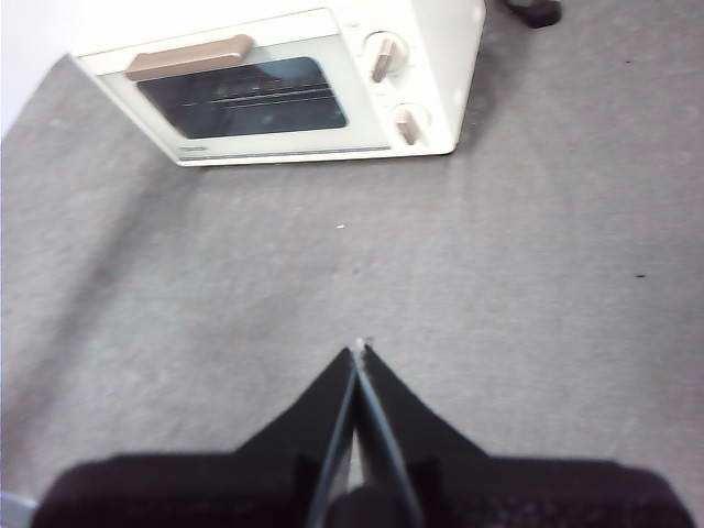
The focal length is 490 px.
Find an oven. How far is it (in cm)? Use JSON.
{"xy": [428, 110], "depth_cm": 44.5}
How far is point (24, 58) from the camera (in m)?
0.982
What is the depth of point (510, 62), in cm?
55.6
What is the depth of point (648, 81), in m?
0.479
